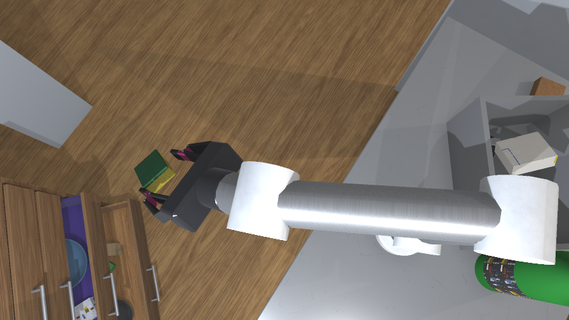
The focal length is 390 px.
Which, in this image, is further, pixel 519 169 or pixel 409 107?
pixel 409 107

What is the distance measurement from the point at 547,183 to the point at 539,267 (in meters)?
0.27

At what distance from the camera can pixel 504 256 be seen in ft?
1.63

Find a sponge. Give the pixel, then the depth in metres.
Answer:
[154, 171], 0.753 metres

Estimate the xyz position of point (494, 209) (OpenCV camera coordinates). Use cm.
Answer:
(25.3, 5.9, 46.8)

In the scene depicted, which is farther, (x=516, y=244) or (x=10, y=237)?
(x=10, y=237)

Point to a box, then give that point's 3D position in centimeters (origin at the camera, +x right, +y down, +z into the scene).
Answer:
[525, 153], at (48.1, -1.2, 77.5)

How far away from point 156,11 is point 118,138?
0.71 m

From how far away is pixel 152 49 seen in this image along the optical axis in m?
2.01

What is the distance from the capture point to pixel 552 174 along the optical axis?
33.17 inches

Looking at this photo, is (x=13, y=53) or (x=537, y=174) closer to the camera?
(x=537, y=174)

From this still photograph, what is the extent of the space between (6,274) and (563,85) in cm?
150.9

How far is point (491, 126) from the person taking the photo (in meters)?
0.93

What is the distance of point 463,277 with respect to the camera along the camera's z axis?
2.827 feet

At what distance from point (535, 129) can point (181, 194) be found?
2.648 feet

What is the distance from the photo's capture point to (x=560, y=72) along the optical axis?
1244 millimetres

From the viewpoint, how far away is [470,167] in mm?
817

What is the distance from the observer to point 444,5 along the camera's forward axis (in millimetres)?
2038

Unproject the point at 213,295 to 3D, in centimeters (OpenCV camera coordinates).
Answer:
(-31.8, 60.4, 173.0)
